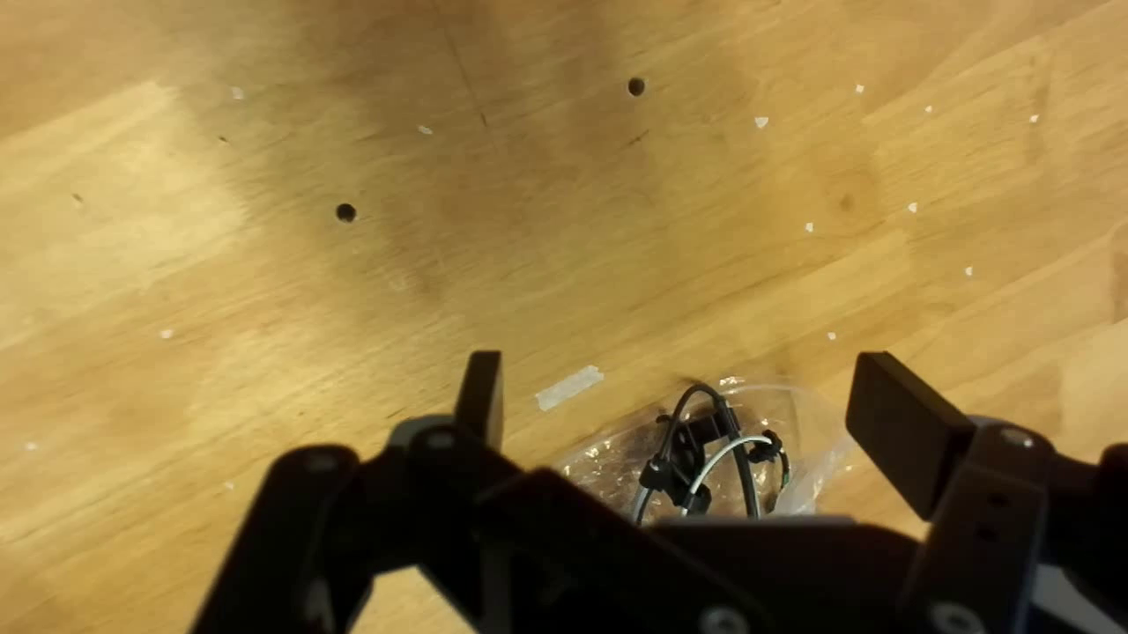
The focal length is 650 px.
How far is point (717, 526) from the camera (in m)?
0.096
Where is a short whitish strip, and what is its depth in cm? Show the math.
Position in the image: (569, 387)
Edge pixels: (538, 404), (599, 371)
Apparent size = sqrt((599 - 538)**2 + (404 - 371)**2) = 69 px
Actual size ~ 4.2 cm
Depth = focal length * actual size / apparent size = 650 * 4.2 / 69 = 39.6 cm
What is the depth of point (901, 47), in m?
0.379
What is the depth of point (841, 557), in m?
0.088
